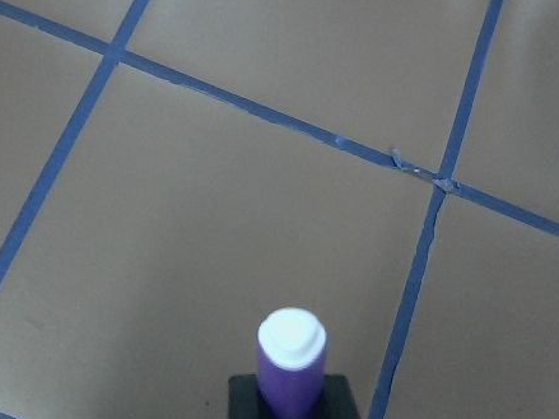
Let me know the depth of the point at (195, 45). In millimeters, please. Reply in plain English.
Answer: Along the camera's viewing axis, the point at (195, 45) is 410 millimeters out.
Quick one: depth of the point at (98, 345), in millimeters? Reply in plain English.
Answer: Measured from the camera, the point at (98, 345) is 342 millimeters away.
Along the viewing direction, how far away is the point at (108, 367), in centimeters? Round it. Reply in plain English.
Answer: The point at (108, 367) lies at roughly 34 centimeters from the camera.
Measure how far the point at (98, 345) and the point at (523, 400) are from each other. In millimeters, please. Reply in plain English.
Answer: The vector from the point at (98, 345) to the point at (523, 400) has a length of 266 millimeters.
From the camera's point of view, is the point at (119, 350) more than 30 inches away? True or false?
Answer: False.
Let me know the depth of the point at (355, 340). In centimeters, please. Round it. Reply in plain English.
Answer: The depth of the point at (355, 340) is 37 centimeters.
